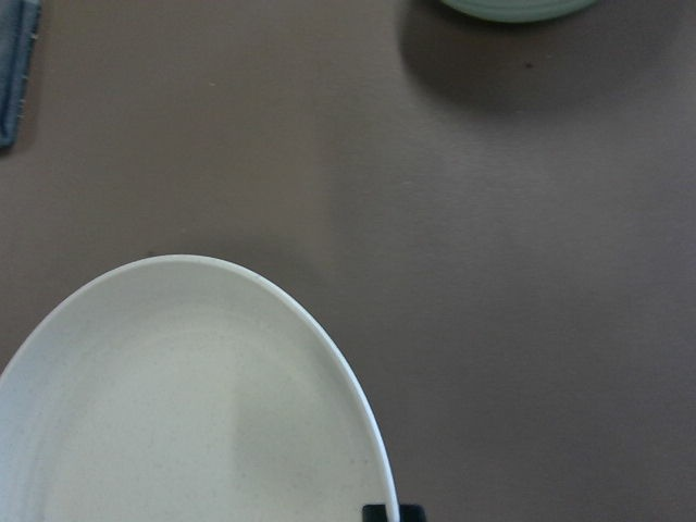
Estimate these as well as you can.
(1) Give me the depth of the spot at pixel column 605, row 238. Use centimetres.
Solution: ~20.6 centimetres
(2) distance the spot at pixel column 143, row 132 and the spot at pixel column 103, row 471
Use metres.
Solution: ~0.180 metres
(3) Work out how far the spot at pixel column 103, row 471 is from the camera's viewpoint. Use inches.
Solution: ~8.7 inches
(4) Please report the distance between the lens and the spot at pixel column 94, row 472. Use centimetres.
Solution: ~22.1 centimetres
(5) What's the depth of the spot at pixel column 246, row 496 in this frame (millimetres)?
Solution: ~199 millimetres
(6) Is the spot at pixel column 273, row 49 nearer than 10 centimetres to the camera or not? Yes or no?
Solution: no
